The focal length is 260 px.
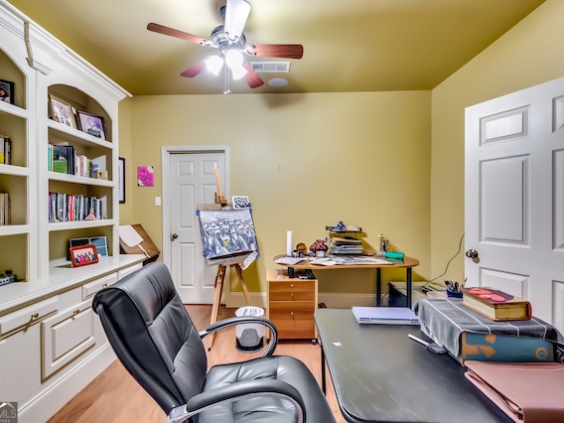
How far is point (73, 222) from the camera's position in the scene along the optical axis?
1.95m

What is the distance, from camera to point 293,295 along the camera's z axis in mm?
2446

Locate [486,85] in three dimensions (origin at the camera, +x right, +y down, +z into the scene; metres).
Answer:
(1.84, -1.14, 2.40)

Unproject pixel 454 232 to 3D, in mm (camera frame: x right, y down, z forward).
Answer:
(1857, 232, 2855)

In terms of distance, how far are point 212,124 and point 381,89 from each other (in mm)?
2101

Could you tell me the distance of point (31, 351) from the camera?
142 cm

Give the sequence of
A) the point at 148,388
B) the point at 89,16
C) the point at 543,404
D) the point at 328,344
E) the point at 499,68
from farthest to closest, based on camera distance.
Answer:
the point at 499,68
the point at 89,16
the point at 328,344
the point at 148,388
the point at 543,404

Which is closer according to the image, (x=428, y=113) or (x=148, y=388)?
(x=148, y=388)

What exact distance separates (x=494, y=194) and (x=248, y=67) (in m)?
2.02

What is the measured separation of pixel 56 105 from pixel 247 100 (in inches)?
74.6

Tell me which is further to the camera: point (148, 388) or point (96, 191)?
point (96, 191)

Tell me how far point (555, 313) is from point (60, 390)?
122 inches

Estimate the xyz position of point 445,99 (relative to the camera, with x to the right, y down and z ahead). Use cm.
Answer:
(183, -126, 296)

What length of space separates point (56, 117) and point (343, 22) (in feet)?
7.61

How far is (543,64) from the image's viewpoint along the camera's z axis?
191 centimetres

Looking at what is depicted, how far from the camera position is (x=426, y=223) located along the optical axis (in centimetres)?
324

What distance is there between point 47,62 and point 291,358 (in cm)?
249

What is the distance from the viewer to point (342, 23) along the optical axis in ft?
6.49

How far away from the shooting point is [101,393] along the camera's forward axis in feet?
5.74

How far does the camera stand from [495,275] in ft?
6.14

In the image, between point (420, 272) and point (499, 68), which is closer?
point (499, 68)

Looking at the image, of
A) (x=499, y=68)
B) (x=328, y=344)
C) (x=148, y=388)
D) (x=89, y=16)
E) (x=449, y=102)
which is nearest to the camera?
(x=148, y=388)

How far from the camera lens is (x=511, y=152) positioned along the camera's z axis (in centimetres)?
178
